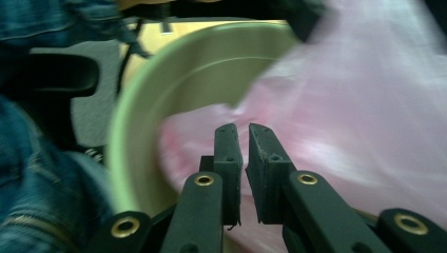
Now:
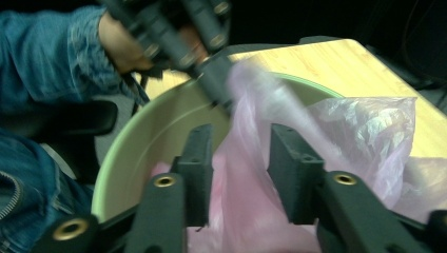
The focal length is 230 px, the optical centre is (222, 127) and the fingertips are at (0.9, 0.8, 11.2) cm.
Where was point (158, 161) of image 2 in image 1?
[174, 113]
